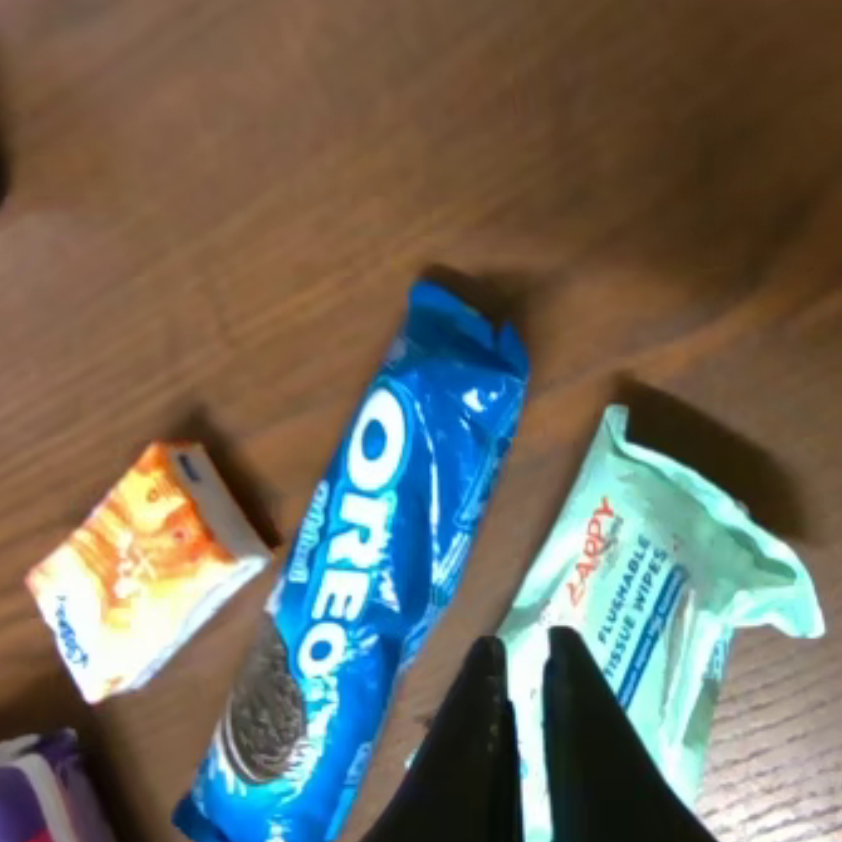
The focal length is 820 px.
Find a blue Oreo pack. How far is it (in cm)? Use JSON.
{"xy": [370, 579], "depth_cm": 23.5}
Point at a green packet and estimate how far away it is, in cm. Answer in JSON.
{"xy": [659, 571], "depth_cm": 20.7}
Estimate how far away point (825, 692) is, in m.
0.226
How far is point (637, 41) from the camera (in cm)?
25.1
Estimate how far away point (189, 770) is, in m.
0.284
